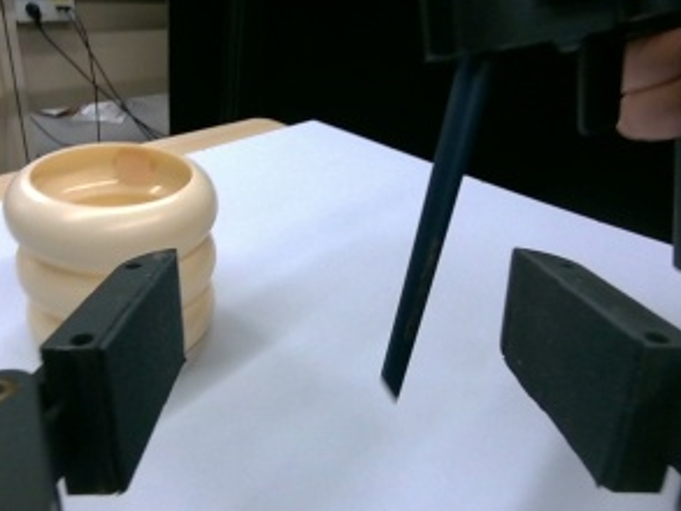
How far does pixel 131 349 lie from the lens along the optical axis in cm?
7.5

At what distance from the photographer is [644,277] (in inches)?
17.57

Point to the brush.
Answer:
[428,240]

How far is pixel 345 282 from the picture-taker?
1.226 ft

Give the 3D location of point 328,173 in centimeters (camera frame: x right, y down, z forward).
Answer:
(-1.4, -9.0, 54.8)

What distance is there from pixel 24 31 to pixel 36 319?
161.0 centimetres

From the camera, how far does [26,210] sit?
0.215 meters

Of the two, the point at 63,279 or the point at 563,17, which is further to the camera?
the point at 63,279

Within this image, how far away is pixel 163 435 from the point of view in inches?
9.39

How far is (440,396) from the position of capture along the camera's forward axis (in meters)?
0.293

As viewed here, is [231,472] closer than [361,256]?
Yes

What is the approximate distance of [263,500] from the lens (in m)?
0.220

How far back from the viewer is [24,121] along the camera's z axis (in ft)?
5.170

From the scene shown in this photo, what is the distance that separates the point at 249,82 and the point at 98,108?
2.966ft

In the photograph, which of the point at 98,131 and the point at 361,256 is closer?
the point at 361,256

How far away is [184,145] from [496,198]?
14.42 inches

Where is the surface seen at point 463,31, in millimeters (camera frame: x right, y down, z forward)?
(24, -44, 100)

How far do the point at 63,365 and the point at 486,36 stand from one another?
0.093m
